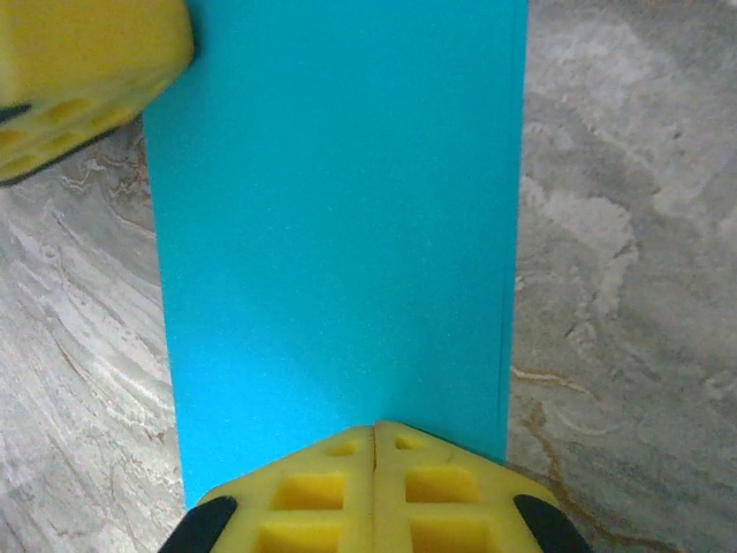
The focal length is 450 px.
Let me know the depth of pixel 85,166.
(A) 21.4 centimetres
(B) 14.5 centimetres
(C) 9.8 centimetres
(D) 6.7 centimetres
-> B
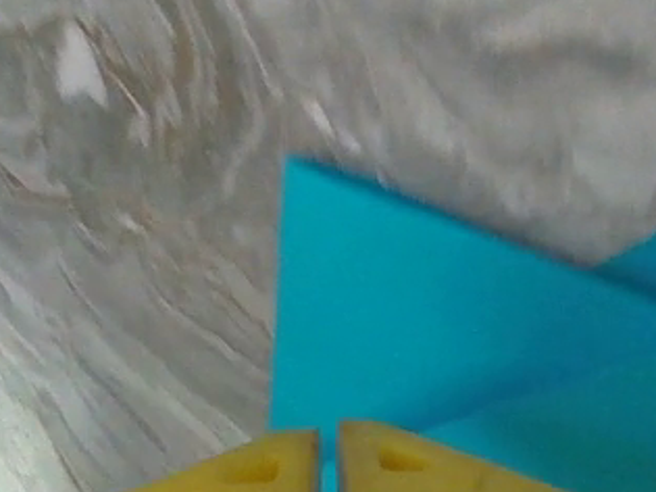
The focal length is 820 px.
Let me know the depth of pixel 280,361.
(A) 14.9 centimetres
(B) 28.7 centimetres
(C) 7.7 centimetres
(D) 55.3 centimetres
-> A
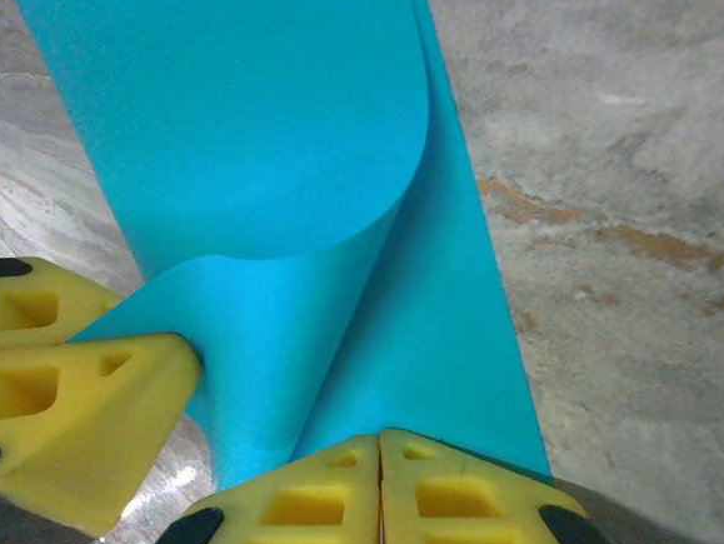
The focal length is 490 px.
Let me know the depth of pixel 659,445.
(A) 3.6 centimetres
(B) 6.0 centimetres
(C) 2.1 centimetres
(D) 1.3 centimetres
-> B
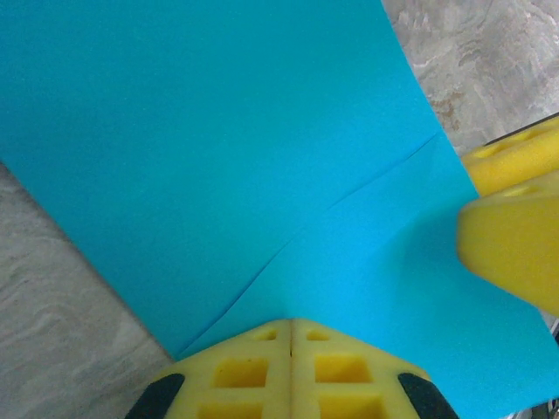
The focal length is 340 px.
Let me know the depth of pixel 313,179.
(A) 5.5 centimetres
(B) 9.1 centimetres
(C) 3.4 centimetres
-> B
